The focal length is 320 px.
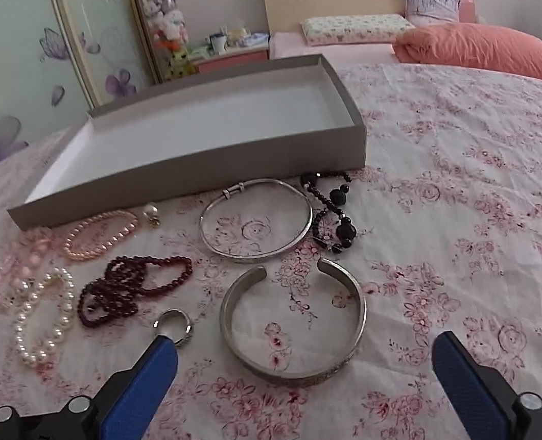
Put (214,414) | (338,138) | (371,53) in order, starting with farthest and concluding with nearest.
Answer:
(371,53), (338,138), (214,414)

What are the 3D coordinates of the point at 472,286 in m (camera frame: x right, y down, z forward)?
(0.101, 0.032, 0.133)

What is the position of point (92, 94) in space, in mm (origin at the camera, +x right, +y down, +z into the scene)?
(-944, -668, 1363)

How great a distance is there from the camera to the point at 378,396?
0.355ft

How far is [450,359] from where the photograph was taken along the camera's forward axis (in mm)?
82

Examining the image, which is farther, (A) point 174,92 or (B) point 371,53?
(B) point 371,53

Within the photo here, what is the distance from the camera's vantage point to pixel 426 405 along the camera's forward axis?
0.10 metres

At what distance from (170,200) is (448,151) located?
21.8cm

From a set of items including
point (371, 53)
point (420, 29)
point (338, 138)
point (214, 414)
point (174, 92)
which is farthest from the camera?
point (371, 53)

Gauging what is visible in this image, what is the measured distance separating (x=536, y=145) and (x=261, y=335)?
289 mm

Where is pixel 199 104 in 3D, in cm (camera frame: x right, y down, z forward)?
(-8.8, -13.9, 35.6)

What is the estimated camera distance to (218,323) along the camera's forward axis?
0.487 ft

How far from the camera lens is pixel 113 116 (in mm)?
379

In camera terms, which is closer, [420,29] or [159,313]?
[159,313]

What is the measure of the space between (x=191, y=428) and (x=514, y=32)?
156.6cm

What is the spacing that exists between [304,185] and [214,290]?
90mm

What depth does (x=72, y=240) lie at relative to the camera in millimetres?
224

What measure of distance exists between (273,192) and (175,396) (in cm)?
14.1

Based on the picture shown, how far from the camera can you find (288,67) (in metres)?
0.35

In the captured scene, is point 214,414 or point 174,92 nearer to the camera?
point 214,414

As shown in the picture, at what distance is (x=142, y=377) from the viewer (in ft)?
0.27

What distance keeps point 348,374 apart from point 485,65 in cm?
120.4

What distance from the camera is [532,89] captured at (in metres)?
0.31
